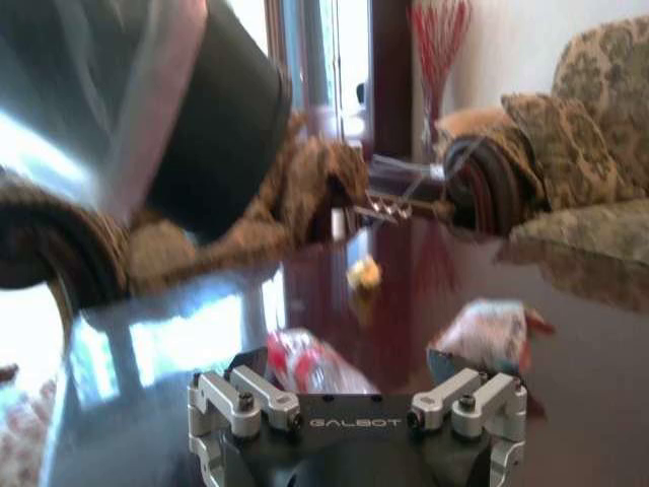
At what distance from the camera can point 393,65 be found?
2481mm

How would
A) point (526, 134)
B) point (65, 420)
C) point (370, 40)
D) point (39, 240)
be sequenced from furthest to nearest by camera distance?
1. point (370, 40)
2. point (526, 134)
3. point (39, 240)
4. point (65, 420)

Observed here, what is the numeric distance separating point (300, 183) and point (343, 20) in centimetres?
181.1

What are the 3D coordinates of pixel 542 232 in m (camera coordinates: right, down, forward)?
(0.679, -0.038, 1.045)

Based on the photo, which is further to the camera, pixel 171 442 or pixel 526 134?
pixel 526 134

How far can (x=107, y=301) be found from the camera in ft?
3.036

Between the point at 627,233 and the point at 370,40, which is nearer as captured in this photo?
the point at 627,233

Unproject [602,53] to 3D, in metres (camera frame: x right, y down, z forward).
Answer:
(1.137, -0.608, 1.363)

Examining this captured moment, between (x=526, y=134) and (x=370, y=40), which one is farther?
(x=370, y=40)

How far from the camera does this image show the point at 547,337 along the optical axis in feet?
1.316

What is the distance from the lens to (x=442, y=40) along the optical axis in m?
2.209

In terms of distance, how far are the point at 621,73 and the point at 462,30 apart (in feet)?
3.438

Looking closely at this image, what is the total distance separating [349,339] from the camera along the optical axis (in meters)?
0.417

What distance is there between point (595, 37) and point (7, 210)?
2.092 m

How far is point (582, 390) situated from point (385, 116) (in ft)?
7.759

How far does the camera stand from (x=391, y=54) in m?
2.461

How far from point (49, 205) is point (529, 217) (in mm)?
1451

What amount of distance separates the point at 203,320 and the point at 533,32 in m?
2.143

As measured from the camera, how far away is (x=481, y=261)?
25.48 inches

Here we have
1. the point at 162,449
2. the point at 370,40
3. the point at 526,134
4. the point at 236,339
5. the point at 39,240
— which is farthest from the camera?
the point at 370,40

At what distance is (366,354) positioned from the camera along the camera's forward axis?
0.386 meters

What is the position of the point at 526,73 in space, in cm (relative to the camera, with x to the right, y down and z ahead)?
(114.3, -75.8, 189.2)

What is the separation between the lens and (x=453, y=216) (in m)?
1.400
